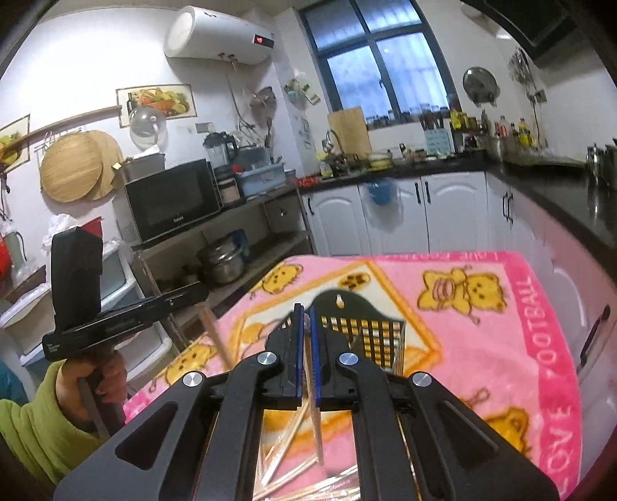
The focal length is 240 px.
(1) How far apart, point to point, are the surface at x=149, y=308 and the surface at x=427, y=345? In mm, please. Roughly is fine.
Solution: 398 millimetres
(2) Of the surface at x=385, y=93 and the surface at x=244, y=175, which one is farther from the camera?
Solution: the surface at x=385, y=93
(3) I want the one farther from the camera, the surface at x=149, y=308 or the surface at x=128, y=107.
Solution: the surface at x=128, y=107
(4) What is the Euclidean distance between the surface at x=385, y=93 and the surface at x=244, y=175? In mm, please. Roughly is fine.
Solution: 1418 millimetres
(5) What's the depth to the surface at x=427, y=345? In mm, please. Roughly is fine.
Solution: 343 millimetres
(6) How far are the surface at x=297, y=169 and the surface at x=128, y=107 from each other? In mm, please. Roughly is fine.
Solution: 1406 millimetres
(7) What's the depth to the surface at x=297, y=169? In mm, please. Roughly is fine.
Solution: 1892 millimetres
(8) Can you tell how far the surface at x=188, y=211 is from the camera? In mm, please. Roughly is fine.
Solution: 919 millimetres
